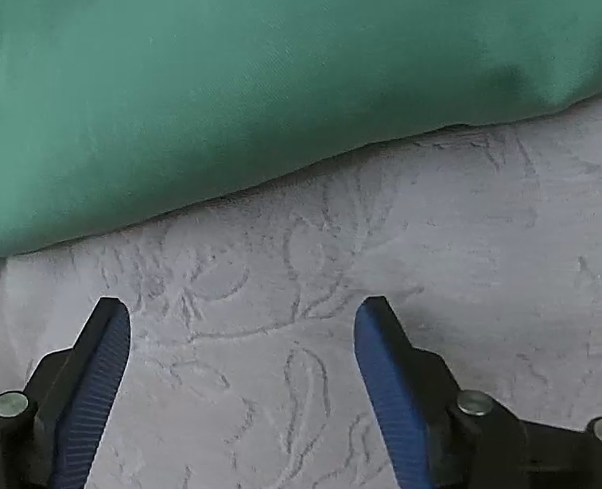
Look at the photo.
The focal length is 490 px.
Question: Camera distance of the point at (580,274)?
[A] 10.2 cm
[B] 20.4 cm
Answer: A

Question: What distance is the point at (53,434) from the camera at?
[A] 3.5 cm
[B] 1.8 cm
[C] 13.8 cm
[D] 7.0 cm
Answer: D

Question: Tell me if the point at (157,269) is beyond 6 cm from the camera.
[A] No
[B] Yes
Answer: B

